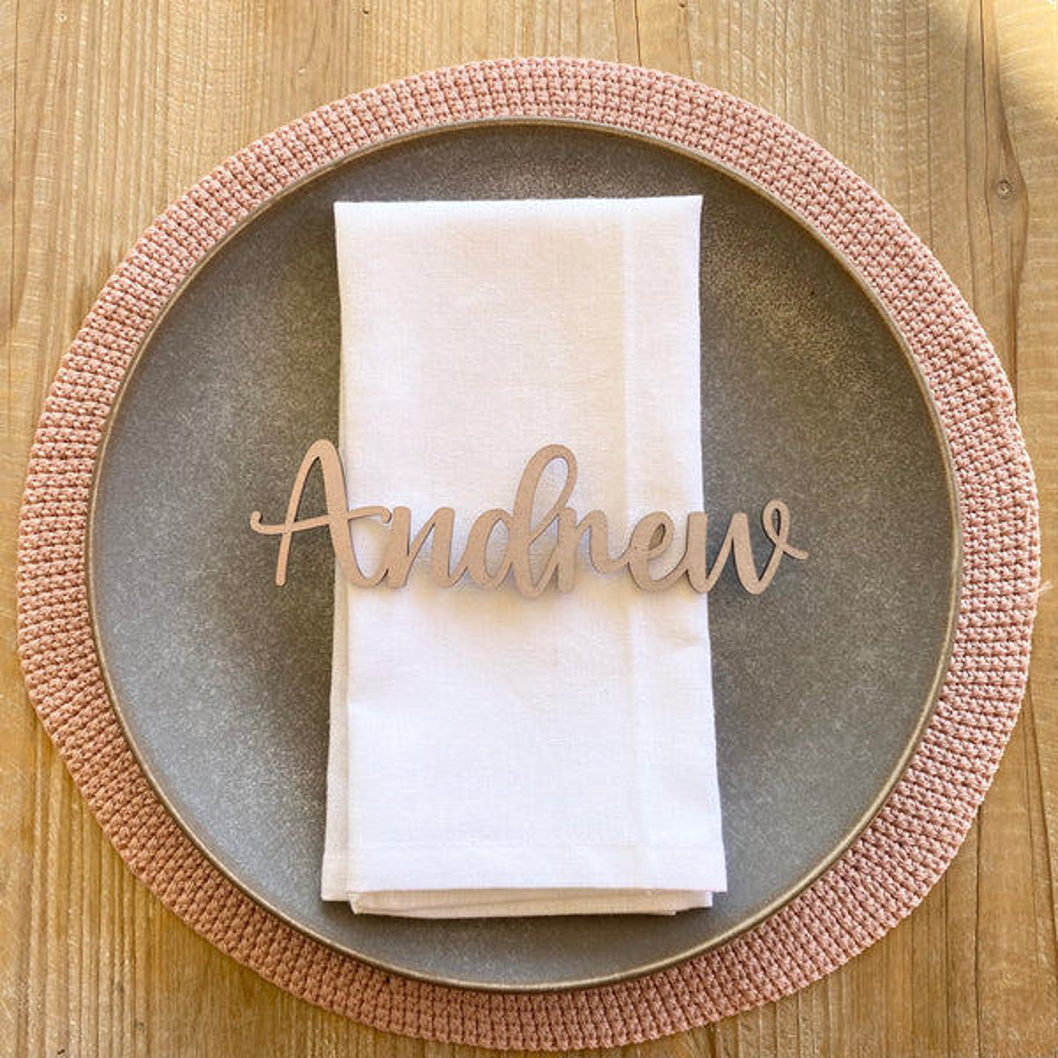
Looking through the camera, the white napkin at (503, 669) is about 484 millimeters away.
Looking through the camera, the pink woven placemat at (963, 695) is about 517 millimeters away.
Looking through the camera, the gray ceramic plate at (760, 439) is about 509 millimeters away.
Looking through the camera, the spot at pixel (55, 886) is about 526 millimeters away.
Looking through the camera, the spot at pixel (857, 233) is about 528 millimeters away.
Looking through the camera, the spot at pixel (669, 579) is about 480 millimeters away.
